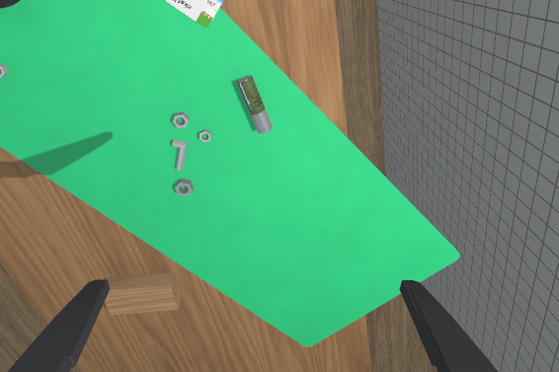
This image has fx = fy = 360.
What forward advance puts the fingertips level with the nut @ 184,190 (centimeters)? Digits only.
30.4
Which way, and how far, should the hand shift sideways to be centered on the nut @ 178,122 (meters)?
left: 0.093
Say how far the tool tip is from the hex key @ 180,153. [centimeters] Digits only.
33.3
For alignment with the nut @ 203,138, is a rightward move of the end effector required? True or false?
False.
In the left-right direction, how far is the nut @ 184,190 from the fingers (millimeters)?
left: 96
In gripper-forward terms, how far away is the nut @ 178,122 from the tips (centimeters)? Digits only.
30.4
